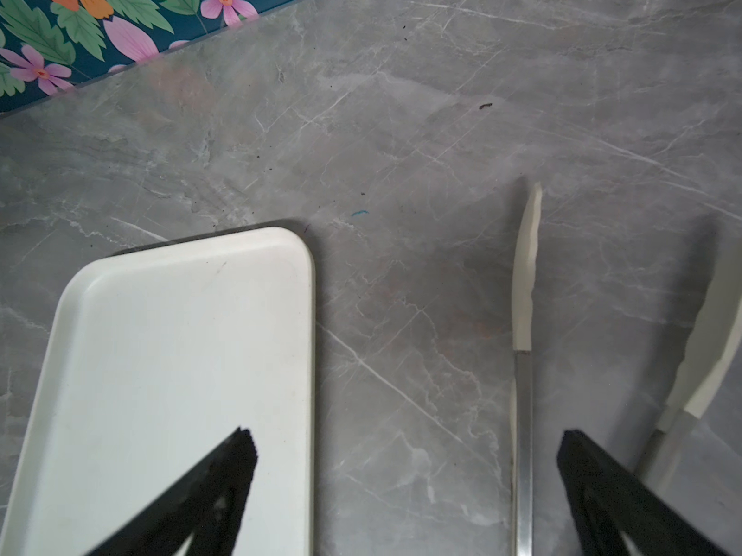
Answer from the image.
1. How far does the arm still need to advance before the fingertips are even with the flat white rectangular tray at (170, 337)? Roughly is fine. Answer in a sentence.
In the gripper's forward direction, the gap from the tips to the flat white rectangular tray at (170, 337) measures 0.13 m.
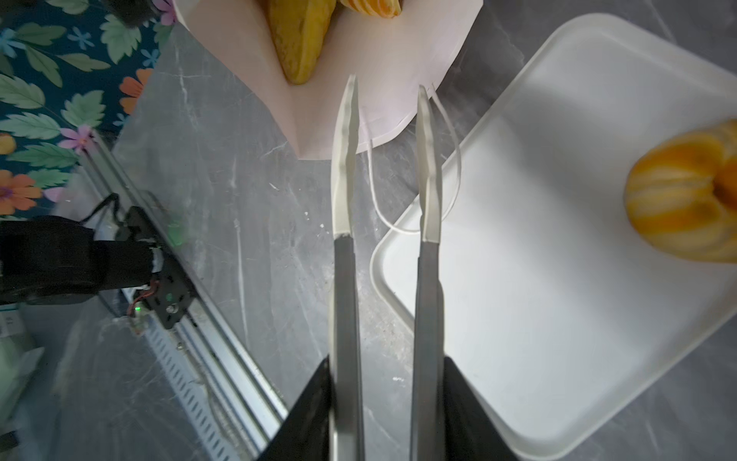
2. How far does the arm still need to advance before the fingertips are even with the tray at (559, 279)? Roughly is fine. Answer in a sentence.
In the gripper's forward direction, the gap from the tips to the tray at (559, 279) measures 0.11 m.
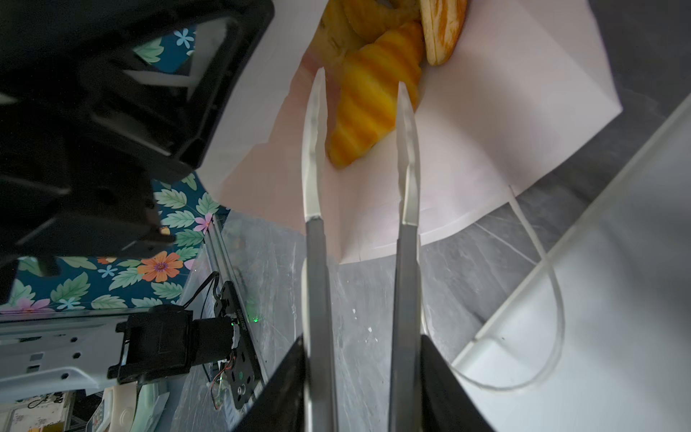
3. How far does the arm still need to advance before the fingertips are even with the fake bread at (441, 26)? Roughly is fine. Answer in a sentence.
In the gripper's forward direction, the gap from the tips to the fake bread at (441, 26) measures 0.17 m.
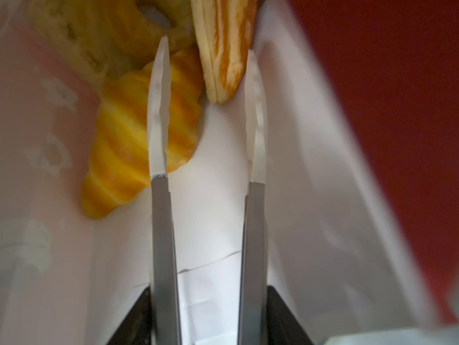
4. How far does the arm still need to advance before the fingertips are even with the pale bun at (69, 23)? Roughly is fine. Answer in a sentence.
In the gripper's forward direction, the gap from the tips to the pale bun at (69, 23) measures 0.17 m.
